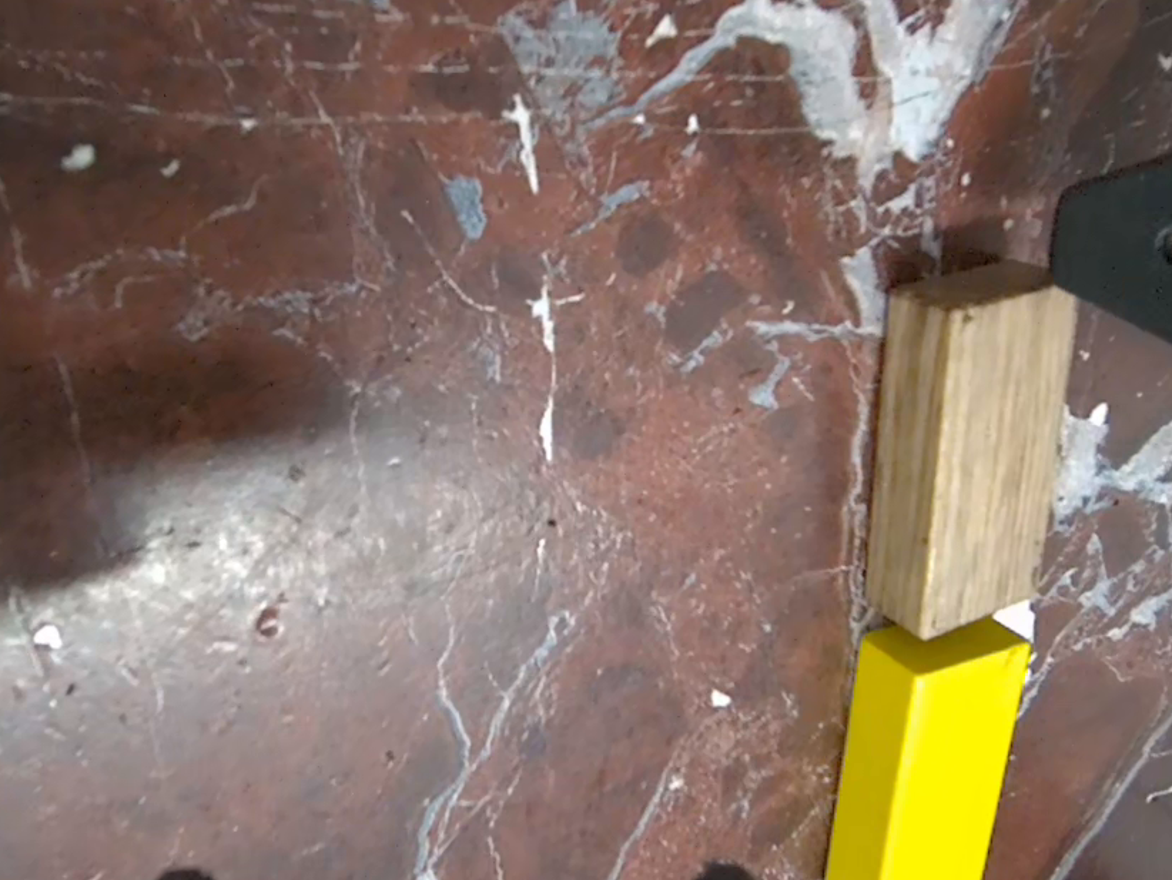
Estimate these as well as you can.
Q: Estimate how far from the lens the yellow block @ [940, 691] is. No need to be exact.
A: It's roughly 7 inches from the lens.
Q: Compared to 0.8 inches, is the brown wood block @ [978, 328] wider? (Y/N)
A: Y
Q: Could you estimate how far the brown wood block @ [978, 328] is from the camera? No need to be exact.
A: Looks like 6 inches.
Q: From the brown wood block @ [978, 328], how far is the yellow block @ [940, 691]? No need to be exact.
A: My estimate is 3 inches.
